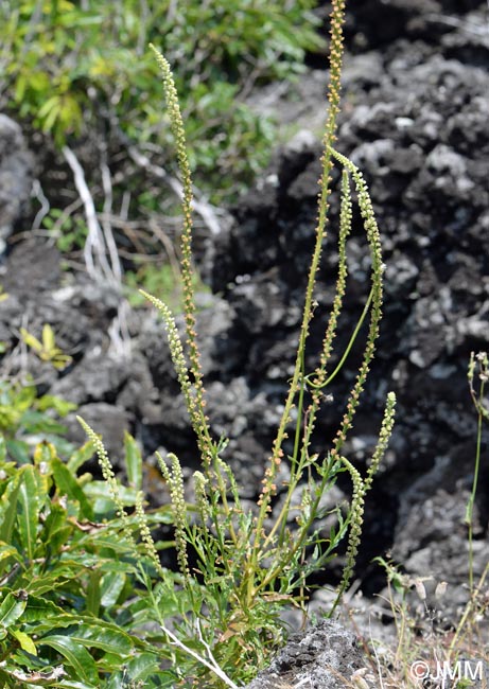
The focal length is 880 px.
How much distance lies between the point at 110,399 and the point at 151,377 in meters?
0.31

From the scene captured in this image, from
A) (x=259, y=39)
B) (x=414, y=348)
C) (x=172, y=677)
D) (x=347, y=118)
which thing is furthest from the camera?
(x=259, y=39)

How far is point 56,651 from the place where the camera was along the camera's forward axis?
2703 millimetres

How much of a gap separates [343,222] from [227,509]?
0.86m

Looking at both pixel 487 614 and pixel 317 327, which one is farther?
pixel 317 327

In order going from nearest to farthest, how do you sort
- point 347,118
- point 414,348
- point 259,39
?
point 414,348 < point 347,118 < point 259,39

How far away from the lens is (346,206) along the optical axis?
213cm

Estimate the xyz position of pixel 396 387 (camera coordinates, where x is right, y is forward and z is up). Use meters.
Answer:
(0.70, 4.08, -0.20)

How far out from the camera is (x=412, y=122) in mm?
4305

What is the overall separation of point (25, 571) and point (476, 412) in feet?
7.21

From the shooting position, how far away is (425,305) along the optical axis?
4066 millimetres

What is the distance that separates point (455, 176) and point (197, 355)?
7.30ft

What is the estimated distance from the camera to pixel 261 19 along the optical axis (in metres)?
7.38

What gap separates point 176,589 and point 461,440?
4.88ft

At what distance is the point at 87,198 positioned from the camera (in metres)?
6.38

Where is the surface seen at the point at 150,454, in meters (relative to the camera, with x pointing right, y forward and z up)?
(-0.50, 4.66, -0.58)

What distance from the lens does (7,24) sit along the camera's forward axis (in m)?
6.34

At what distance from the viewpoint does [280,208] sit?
4441mm

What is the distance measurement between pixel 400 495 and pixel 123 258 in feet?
10.8

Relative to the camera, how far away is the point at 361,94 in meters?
7.30

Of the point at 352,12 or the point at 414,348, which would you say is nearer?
the point at 414,348

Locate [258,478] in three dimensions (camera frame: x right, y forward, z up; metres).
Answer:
(0.06, 4.16, -0.63)
